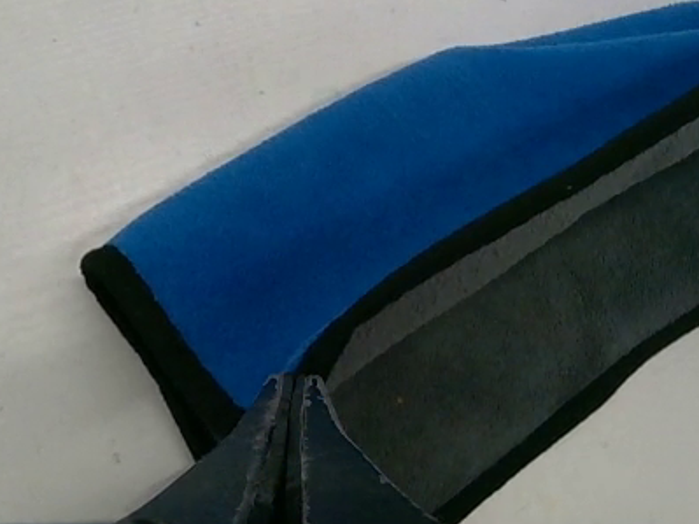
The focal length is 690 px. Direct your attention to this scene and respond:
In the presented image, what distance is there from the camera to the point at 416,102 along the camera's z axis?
243mm

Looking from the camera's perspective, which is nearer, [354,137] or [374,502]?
[374,502]

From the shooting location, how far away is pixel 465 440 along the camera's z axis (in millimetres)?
253

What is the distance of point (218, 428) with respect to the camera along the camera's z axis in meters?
0.21

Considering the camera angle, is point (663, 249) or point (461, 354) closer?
point (461, 354)

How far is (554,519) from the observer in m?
0.26

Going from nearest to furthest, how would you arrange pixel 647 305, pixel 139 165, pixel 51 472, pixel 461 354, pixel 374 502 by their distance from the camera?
pixel 374 502
pixel 51 472
pixel 139 165
pixel 461 354
pixel 647 305

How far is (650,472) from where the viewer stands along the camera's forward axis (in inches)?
11.13

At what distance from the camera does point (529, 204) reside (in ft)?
0.72

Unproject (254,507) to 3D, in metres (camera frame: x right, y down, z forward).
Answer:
(-0.011, 0.029, 0.079)

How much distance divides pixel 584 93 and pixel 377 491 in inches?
8.05

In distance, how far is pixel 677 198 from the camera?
0.31m

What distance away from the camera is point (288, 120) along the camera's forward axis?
9.99 inches

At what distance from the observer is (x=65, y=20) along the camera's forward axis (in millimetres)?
232

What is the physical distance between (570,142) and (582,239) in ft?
0.18

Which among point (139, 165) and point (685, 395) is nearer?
point (139, 165)

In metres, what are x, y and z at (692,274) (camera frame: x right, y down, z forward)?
(0.153, 0.006, 0.305)

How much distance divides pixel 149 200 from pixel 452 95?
0.370 ft

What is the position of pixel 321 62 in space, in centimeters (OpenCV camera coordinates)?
(-1.1, -7.6, 26.2)

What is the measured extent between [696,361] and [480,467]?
4.63 inches

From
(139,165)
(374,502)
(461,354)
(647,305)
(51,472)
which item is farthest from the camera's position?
(647,305)

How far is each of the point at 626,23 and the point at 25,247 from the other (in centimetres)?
26.3

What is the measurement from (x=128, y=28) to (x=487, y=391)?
0.19 meters
